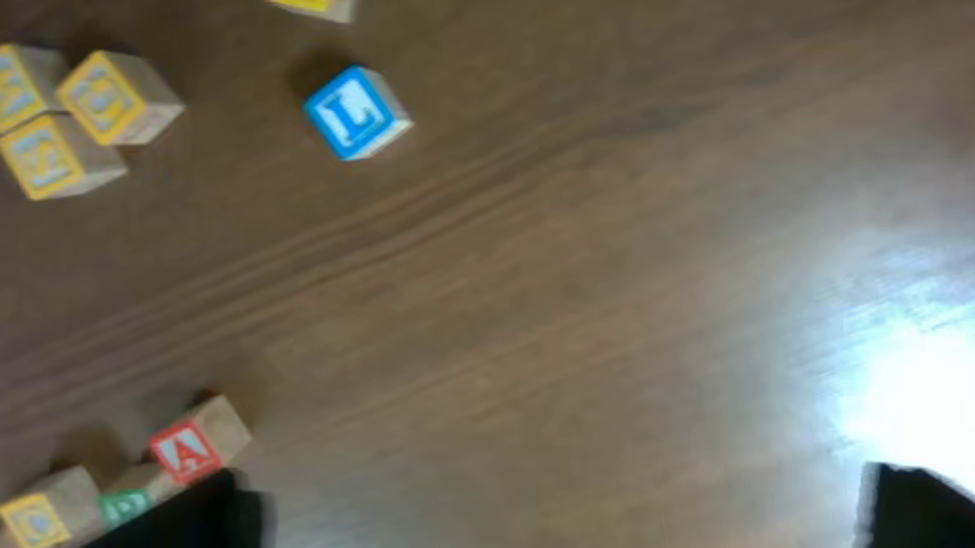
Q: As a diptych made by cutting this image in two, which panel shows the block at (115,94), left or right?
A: left
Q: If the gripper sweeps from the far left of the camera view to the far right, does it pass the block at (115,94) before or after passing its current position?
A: before
